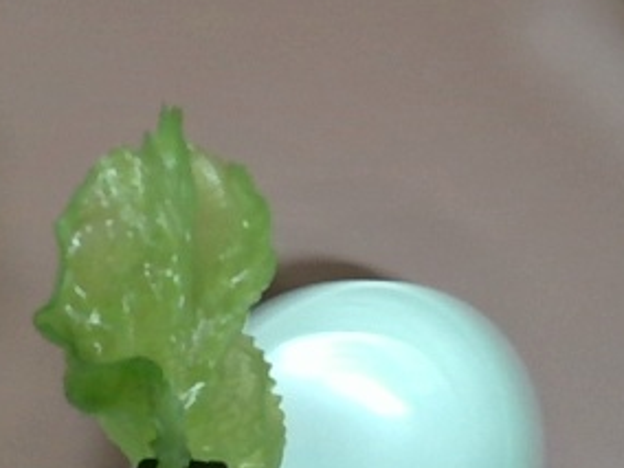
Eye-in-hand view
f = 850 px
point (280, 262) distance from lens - 394 mm
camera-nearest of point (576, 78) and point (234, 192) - point (234, 192)
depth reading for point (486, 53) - 429 mm
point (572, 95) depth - 455 mm
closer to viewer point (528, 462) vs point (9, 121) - point (9, 121)
